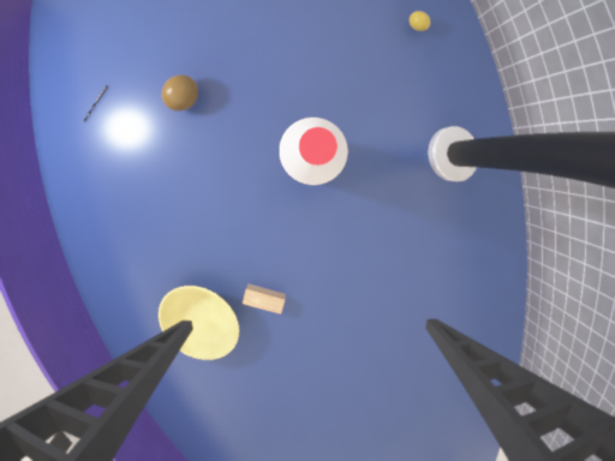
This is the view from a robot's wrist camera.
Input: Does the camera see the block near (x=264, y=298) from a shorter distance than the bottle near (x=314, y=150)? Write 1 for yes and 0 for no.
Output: 0
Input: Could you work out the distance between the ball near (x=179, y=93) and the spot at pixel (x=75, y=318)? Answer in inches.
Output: 18.6
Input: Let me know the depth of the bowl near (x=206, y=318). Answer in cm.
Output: 47.8
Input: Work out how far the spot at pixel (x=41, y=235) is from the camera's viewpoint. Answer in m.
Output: 0.395
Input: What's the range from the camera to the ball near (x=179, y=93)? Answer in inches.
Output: 13.8
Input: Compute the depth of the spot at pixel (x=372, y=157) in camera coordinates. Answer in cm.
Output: 43.2
